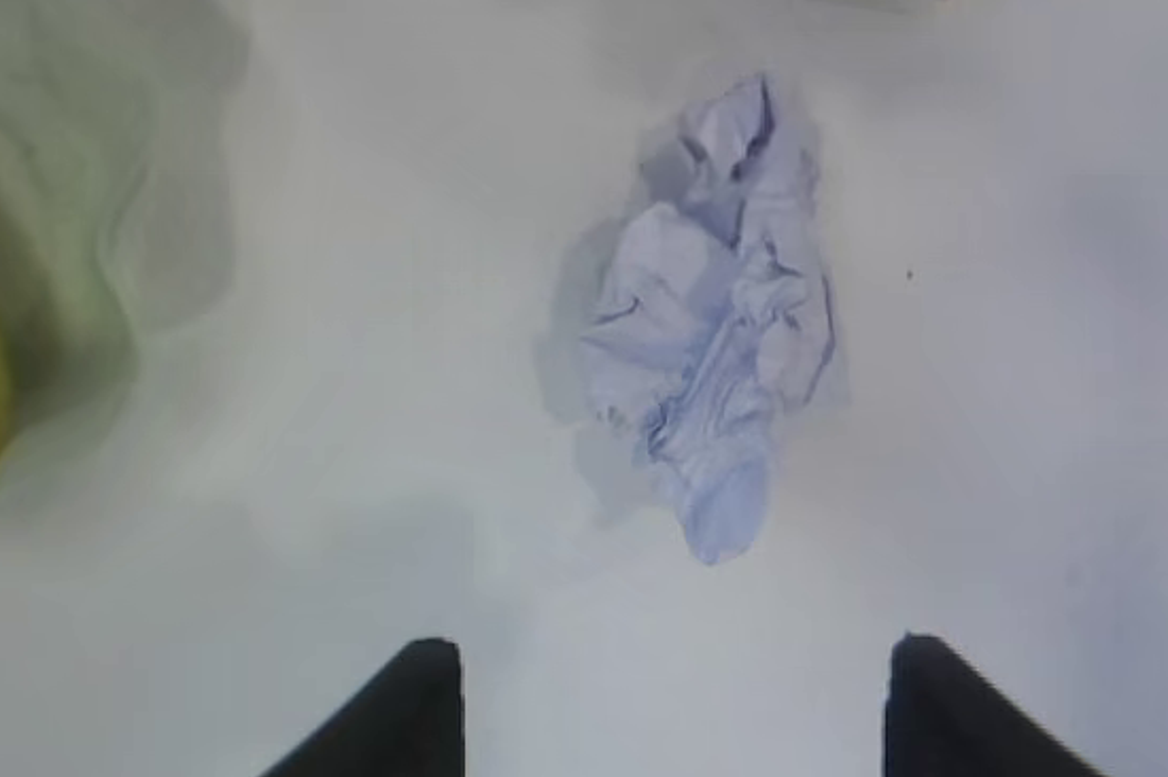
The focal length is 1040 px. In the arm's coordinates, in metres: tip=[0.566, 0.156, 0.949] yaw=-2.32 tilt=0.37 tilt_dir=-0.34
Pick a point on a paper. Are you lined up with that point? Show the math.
Paper: pixel (710, 336)
Going straight down, the gripper lands at: (761, 533)
Offset right in the picture ≈ -0.011 m
Offset up in the picture ≈ 0.053 m
Picture right, in the arm's axes = (cos(yaw), sin(yaw)) = (cos(-2.32), sin(-2.32)) = (-0.681, -0.732)
Picture up, in the arm's axes = (-sin(yaw), cos(yaw)) = (0.732, -0.681)
Move = offset right × picture right + offset up × picture up = -0.011 × (-0.681, -0.732) + 0.053 × (0.732, -0.681) = (0.046, -0.028) m
Target = tip + move = (0.566, 0.156) + (0.046, -0.028) = (0.612, 0.128) m
Distance to move = √(0.046² + (-0.028)²) = 0.054 m
Lined up (within 0.02 m)? 0.054 ≥ 0.02, so no
